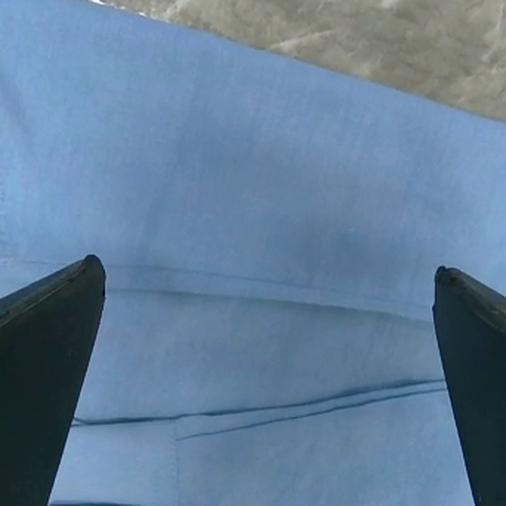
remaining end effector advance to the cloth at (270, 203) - 0.06 m.
